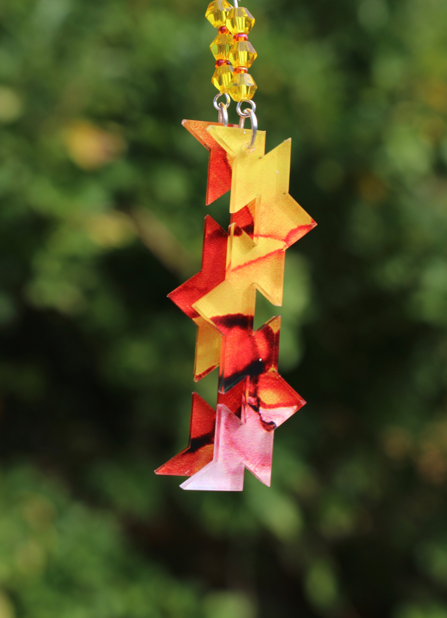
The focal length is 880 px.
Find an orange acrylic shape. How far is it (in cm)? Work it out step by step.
Location: (236, 312)
Edge pixels: (227, 488), (248, 133)
Apparent span = sqrt((248 - 227)**2 + (488 - 133)**2) = 356 px
Actual span ~ 5.6 cm
Distance from the camera = focal length * actual span / apparent span = 880 * 5.6 / 356 = 13.8 cm
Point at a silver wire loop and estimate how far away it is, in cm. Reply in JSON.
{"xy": [253, 124], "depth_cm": 13.4}
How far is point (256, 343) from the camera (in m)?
0.137
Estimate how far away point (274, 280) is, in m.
0.139
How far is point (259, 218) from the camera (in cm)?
13.8
